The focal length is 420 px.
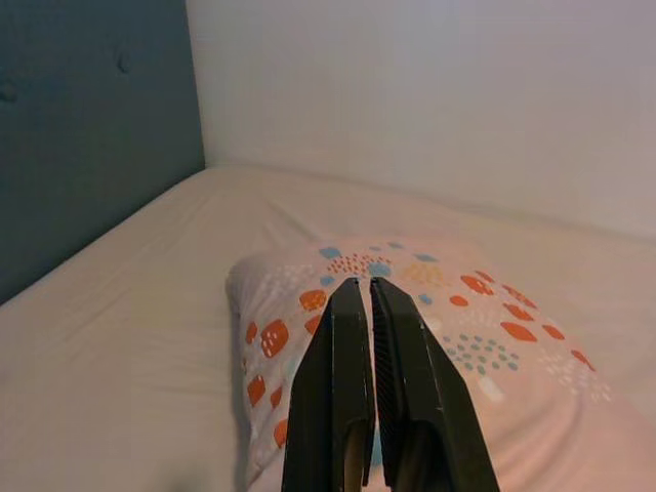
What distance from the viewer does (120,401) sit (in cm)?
46.6

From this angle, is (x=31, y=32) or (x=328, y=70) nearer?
(x=31, y=32)

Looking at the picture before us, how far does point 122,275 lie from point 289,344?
373 millimetres

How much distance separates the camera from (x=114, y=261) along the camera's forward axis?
67.4 cm

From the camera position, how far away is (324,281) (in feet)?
1.570

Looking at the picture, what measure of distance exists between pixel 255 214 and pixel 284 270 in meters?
0.339

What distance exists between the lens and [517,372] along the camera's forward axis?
34.4 cm

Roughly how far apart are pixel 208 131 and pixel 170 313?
0.544 meters

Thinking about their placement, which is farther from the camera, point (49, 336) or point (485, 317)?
point (49, 336)

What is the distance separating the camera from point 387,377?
0.080m

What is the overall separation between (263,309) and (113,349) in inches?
8.31

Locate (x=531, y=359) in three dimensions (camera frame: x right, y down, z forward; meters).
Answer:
(0.177, 0.103, 0.362)

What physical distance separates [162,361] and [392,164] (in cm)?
63.5

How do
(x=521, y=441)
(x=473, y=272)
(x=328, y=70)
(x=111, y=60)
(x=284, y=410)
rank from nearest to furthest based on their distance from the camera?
1. (x=521, y=441)
2. (x=284, y=410)
3. (x=473, y=272)
4. (x=111, y=60)
5. (x=328, y=70)

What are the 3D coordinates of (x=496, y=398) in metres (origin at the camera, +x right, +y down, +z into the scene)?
(0.129, 0.121, 0.319)

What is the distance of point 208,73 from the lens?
0.926 metres

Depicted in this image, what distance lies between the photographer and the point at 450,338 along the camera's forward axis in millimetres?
379

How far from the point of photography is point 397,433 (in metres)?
0.072

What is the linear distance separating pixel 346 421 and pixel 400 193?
0.920 m

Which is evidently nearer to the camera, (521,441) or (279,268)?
(521,441)

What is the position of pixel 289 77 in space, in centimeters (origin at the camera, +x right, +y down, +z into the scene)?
(-8.3, -34.8, 89.1)

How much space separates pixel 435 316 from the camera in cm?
40.8

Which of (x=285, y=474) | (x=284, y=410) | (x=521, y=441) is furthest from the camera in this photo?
(x=284, y=410)
